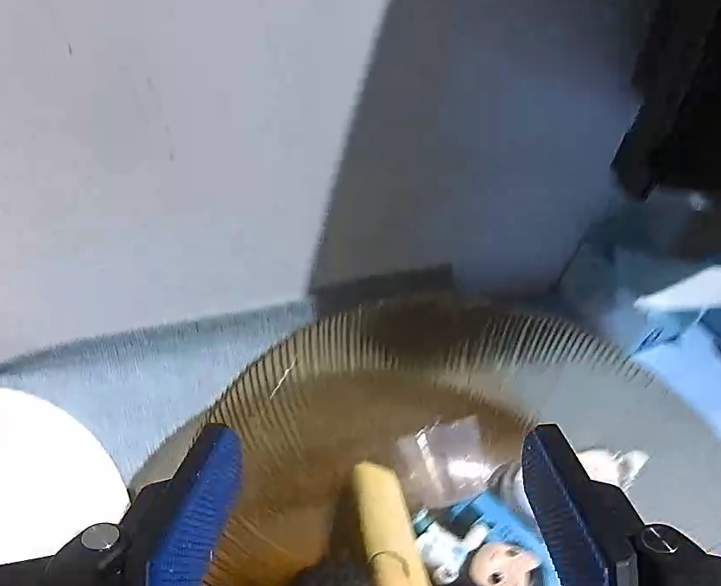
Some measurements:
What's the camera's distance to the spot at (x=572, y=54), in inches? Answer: Maybe 11.0in.
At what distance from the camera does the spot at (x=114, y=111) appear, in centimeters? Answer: Around 19.1cm.
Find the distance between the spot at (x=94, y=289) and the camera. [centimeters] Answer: 23.9cm or so.
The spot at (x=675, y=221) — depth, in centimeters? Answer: Estimated at 47.4cm.
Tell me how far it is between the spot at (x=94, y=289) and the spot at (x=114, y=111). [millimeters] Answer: It's about 92mm.
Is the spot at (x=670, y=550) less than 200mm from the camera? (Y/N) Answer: Y.
